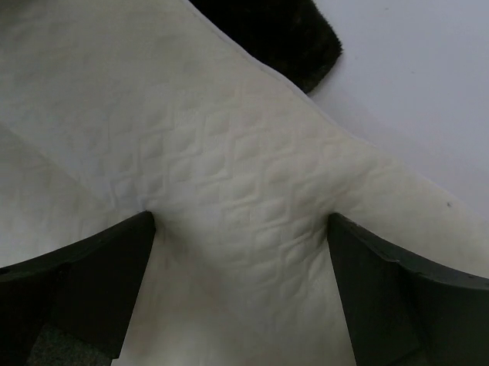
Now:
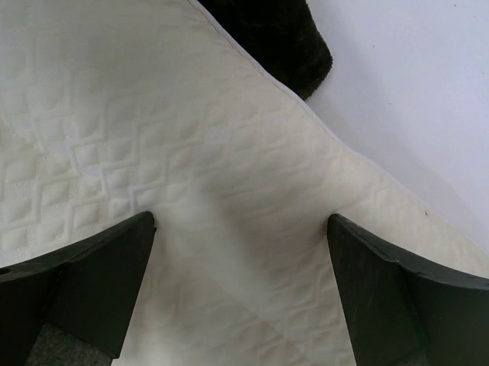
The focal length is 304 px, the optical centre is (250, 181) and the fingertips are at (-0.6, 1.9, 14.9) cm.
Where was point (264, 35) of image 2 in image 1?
[253, 21]
